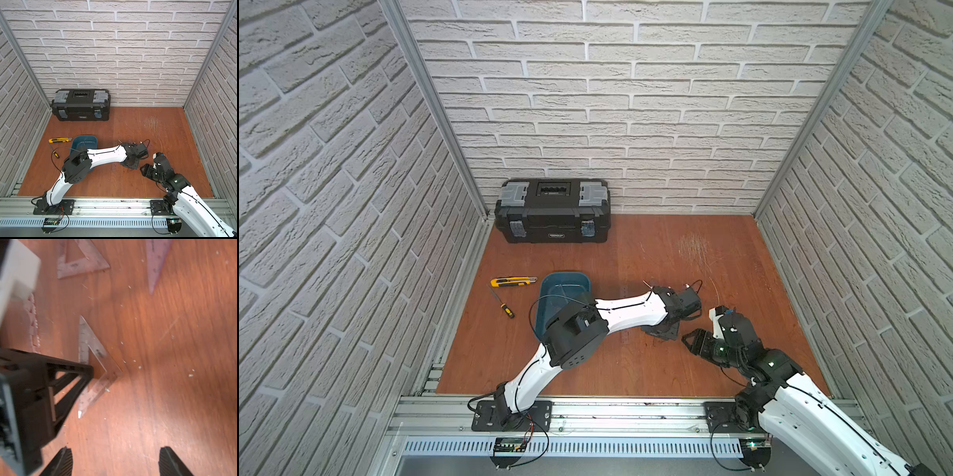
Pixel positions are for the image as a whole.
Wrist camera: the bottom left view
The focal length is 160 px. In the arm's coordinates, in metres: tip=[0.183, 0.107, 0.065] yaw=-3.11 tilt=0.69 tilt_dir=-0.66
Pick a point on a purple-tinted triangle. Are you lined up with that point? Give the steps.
Purple-tinted triangle: pixel (157, 255)
Where the gripper would land, going straight down: (153, 425)
Error right in the picture ≈ 0.003 m
Error up in the picture ≈ 0.138 m
Picture right, in the arm's axes = (cos(yaw), sin(yaw)) = (cos(-3.11), sin(-3.11)) = (-1.000, -0.032)
Picture up, in the arm's axes = (-sin(yaw), cos(yaw)) = (0.032, -1.000)
Move = error right * picture right + error up * picture up = 0.003 * (-1.000, -0.032) + 0.138 * (0.032, -1.000) = (0.001, -0.138) m
Goal = tip + move = (0.183, 0.107) + (0.001, -0.138) = (0.184, -0.031) m
Distance to move = sqrt(0.001^2 + (-0.138)^2) = 0.138 m
Lined up (within 0.02 m)? 0.138 >= 0.02, so no
